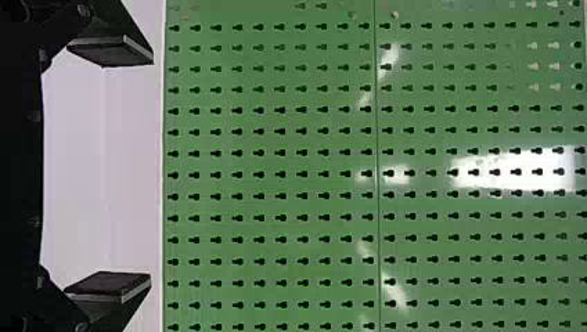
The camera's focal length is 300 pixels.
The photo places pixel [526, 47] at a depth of 71 centimeters.
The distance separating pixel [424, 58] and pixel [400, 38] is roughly 8 centimeters.
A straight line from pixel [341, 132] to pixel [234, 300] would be 47 centimeters long.
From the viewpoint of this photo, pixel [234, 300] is 68 centimeters away.
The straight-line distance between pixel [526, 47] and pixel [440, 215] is 46 centimeters.
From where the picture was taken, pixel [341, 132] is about 72 centimeters away.
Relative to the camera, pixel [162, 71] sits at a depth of 71 centimeters.
